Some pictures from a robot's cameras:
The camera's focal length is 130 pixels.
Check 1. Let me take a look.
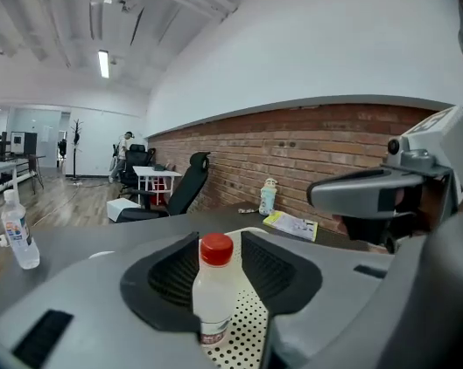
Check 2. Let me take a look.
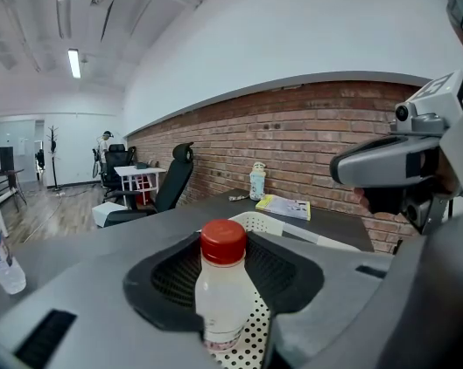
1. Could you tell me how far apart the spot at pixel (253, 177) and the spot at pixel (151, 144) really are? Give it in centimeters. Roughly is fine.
Looks like 204 cm.
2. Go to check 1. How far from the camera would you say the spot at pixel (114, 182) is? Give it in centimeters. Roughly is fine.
Estimated at 301 cm.
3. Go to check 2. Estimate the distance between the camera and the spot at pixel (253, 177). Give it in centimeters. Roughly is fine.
About 75 cm.
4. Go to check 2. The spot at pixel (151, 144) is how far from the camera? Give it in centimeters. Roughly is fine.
Close to 197 cm.
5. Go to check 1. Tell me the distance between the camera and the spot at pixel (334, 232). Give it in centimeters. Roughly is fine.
That's 61 cm.
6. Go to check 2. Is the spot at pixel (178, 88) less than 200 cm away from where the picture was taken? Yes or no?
yes
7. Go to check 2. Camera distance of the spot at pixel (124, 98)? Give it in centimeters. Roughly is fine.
I'd say 293 cm.
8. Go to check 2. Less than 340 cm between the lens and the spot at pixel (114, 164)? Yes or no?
yes
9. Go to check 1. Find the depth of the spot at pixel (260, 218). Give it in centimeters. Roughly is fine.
Roughly 74 cm.
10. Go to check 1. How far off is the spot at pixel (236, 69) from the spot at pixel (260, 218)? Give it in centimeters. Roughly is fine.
Around 113 cm, point to point.
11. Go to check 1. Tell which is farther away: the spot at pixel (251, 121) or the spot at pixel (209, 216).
That's the spot at pixel (251, 121).
